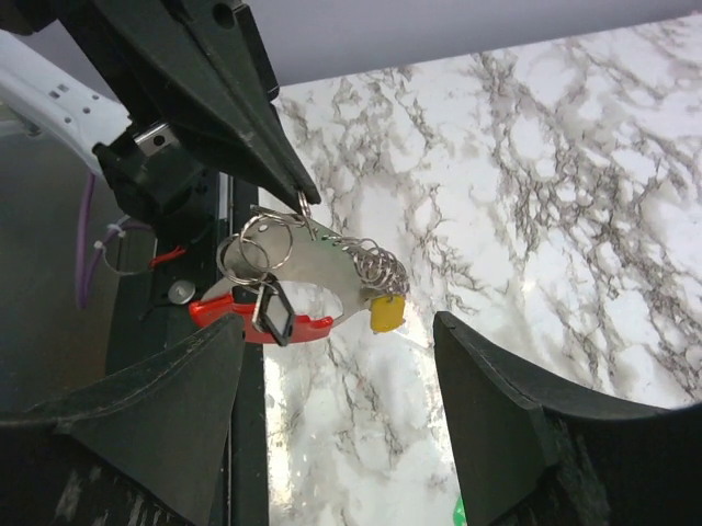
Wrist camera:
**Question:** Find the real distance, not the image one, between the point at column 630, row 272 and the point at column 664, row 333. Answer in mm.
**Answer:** About 68 mm.

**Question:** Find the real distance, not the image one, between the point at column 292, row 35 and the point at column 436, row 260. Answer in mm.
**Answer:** About 411 mm.

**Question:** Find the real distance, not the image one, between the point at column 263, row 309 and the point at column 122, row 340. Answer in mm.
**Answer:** About 336 mm.

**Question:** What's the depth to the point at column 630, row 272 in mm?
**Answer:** About 435 mm.

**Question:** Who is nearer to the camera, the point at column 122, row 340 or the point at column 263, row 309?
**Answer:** The point at column 263, row 309.

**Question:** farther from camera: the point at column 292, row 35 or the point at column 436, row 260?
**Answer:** The point at column 292, row 35.

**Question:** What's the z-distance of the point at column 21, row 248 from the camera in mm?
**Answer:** About 530 mm.

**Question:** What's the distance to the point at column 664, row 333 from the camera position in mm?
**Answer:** About 399 mm.

